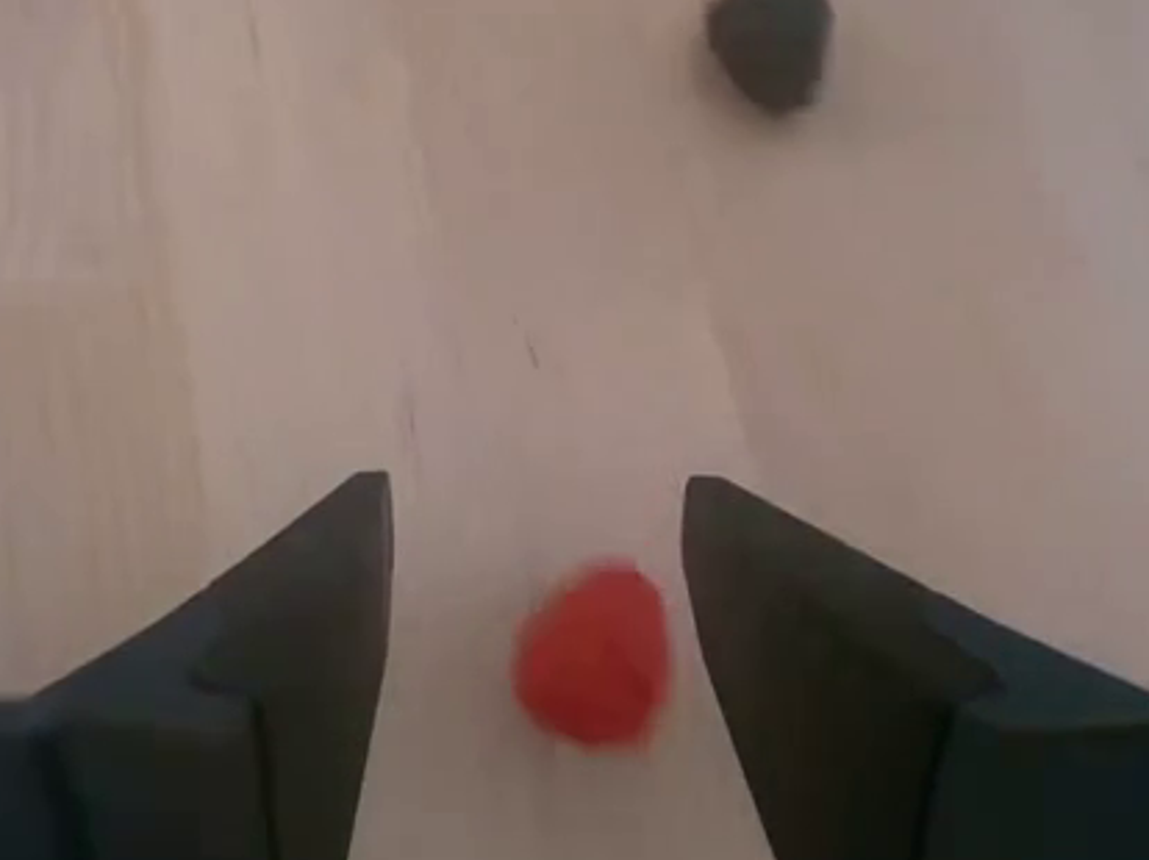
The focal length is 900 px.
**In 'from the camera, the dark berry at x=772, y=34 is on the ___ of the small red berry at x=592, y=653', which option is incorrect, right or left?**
left

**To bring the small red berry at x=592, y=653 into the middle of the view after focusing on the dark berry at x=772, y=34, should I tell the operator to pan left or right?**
left

